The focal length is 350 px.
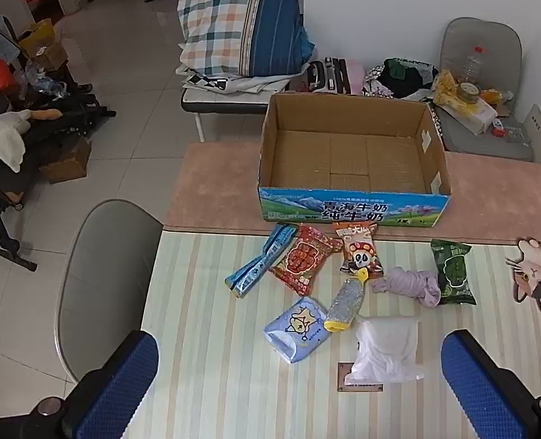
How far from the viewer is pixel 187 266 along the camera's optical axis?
0.617m

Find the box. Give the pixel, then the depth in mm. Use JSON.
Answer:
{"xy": [352, 209], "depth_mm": 580}

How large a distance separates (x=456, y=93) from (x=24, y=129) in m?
1.949

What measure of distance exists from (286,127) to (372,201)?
302 millimetres

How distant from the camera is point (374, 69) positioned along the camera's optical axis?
128.7cm

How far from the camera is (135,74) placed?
2201mm

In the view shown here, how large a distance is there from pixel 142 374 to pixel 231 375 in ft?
1.487

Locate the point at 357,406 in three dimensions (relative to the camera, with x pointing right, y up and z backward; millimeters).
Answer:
(131, -291, -467)

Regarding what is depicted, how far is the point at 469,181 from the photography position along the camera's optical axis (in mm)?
673

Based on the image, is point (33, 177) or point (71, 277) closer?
point (71, 277)

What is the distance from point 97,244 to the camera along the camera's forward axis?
20.96 inches

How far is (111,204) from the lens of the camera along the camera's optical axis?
1.908 ft

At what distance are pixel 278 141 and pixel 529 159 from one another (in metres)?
1.034

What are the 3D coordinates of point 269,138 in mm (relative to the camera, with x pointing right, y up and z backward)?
(-2, 161, -676)

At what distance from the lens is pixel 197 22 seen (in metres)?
1.177

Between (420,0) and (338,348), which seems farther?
(420,0)

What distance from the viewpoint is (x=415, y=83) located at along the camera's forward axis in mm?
1260

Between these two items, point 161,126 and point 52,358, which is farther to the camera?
point 161,126
